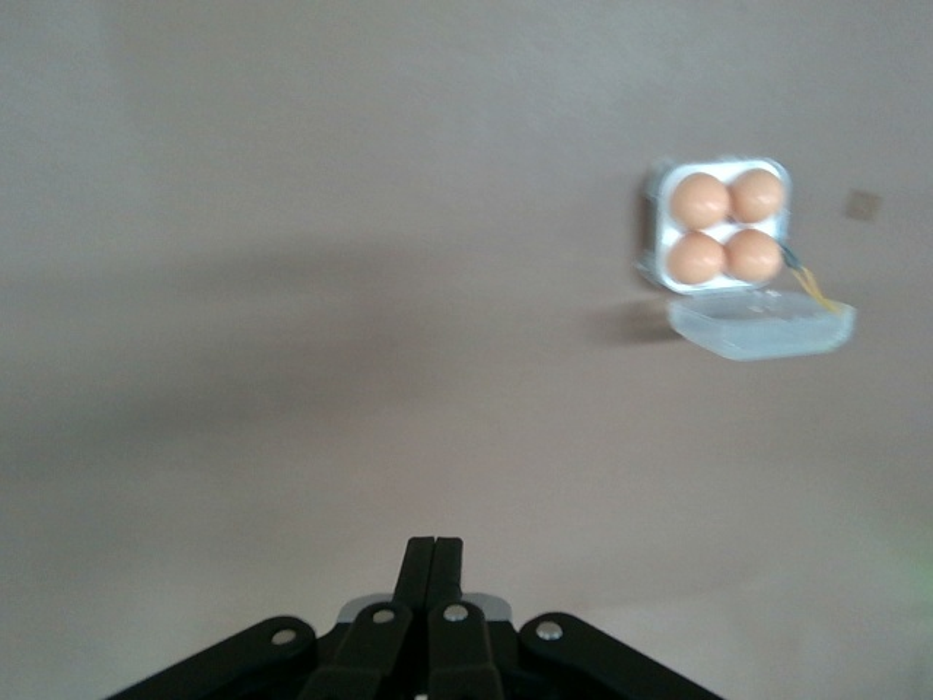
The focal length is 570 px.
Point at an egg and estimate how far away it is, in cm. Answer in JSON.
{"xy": [697, 204], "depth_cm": 41.9}
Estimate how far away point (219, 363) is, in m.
0.468
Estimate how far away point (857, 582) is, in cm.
64.4
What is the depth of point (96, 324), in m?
0.446
